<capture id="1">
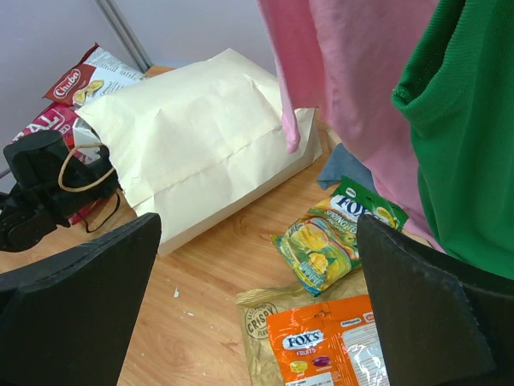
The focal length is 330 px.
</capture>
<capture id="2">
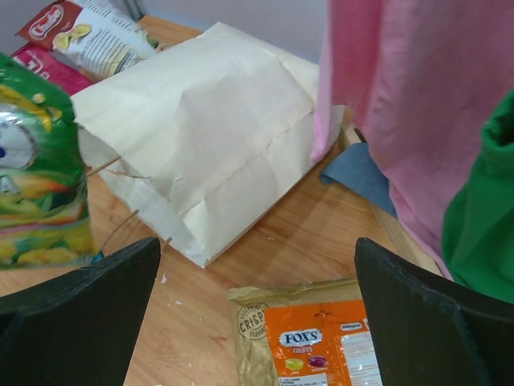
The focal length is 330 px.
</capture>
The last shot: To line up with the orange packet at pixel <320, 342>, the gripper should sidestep right.
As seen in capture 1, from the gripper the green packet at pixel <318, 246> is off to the right.
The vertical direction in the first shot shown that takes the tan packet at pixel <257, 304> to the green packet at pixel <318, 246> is up.
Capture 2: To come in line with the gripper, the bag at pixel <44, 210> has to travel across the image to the right.
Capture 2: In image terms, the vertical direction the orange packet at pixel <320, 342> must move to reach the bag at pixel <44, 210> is up.
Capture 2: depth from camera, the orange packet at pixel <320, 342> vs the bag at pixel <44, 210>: farther
